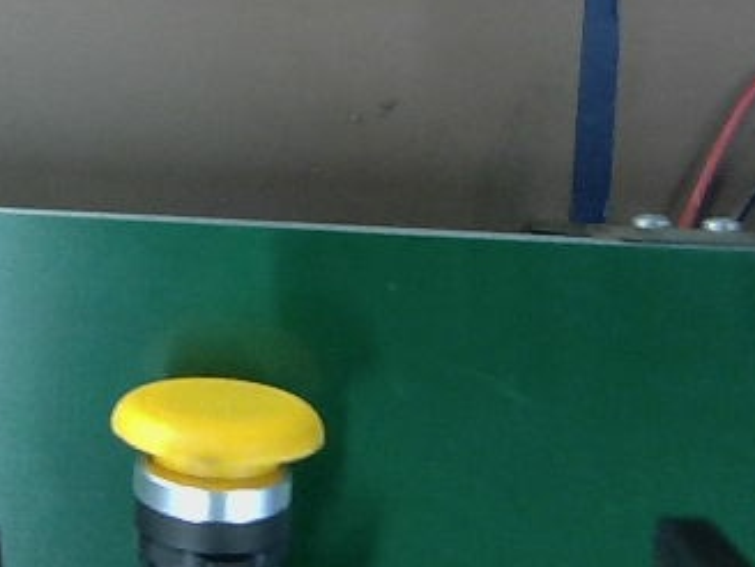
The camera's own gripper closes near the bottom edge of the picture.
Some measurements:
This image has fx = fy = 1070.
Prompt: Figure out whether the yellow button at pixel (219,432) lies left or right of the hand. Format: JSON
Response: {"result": "left"}

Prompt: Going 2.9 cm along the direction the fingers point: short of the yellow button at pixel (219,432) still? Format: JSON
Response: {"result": true}

